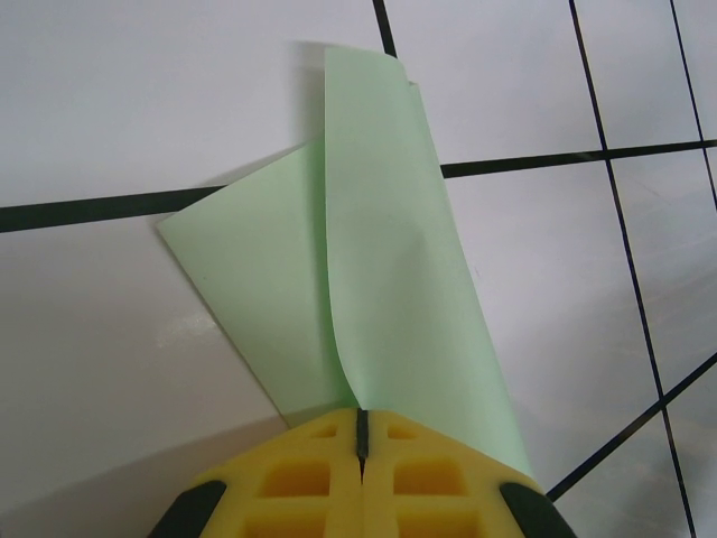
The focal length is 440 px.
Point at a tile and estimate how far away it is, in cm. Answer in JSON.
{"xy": [539, 230], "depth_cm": 14.3}
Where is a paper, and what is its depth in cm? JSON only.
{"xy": [315, 262], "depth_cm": 9.7}
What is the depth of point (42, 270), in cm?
7.1
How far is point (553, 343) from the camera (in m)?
0.14
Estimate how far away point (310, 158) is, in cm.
9.9
